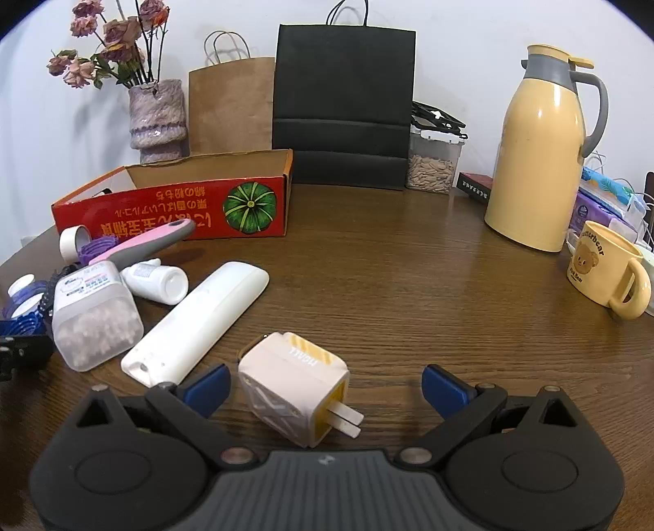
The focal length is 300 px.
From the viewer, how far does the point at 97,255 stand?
0.256 metres

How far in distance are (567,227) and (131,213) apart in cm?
59.8

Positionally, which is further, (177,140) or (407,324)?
(177,140)

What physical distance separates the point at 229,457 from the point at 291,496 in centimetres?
1.8

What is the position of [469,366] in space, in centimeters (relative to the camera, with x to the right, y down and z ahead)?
(9.6, 4.8, 18.7)

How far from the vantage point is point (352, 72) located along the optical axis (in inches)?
17.02

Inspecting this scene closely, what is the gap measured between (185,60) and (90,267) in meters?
0.625

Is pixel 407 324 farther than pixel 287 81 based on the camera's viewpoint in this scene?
No

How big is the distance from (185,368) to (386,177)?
494 mm

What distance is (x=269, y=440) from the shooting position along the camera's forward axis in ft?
0.454

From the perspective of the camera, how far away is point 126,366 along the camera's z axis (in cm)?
15.7

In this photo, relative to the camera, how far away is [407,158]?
0.512 meters

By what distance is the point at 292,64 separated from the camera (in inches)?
16.95

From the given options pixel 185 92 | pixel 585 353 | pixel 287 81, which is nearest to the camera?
pixel 585 353

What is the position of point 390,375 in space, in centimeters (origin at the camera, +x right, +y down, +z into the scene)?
(3.9, 5.0, 18.0)

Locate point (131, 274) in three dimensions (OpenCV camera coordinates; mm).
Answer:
(-159, -17, 209)

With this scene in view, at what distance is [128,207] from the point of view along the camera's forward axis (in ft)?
0.938

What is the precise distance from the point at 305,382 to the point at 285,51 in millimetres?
566

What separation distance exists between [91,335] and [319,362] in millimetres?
152

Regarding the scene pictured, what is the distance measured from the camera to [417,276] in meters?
0.282

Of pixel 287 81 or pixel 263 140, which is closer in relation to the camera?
pixel 287 81

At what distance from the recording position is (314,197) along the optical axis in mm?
472

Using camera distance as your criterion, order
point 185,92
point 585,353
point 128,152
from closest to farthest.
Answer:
1. point 585,353
2. point 185,92
3. point 128,152
